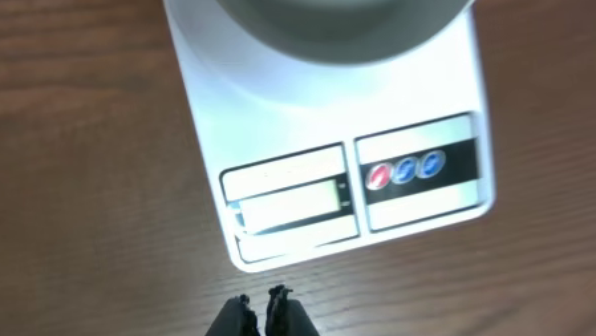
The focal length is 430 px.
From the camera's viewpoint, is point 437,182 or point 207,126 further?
point 437,182

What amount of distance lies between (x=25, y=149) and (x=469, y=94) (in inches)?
9.65

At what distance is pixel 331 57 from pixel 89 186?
15.8cm

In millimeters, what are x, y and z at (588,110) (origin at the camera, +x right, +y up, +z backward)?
(174, 34, -270)

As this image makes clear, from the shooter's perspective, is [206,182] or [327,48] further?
[206,182]

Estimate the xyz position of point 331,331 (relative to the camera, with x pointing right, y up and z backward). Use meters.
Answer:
(0.020, -0.100, -0.265)

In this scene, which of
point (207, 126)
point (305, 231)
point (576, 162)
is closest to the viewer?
point (207, 126)

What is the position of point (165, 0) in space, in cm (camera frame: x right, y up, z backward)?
(-6.4, 8.1, -20.5)

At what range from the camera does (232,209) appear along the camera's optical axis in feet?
0.753

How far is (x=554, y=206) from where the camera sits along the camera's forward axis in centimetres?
27.4

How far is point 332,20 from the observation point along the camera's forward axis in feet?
0.671

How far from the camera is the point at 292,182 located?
0.760ft

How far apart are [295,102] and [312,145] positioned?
2.8 cm

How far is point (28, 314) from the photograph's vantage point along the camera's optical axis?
0.240 metres

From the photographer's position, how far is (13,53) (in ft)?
0.736

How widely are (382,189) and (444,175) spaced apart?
3.5 cm

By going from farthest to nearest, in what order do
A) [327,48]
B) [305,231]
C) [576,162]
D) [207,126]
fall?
[576,162]
[305,231]
[207,126]
[327,48]

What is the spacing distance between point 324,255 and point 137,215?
112 mm

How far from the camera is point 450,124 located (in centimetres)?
23.8

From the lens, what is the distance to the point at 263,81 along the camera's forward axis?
0.670ft

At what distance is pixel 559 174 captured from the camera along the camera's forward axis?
0.893 ft

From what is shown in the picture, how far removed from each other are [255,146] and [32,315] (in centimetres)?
16.7

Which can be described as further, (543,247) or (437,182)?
(543,247)
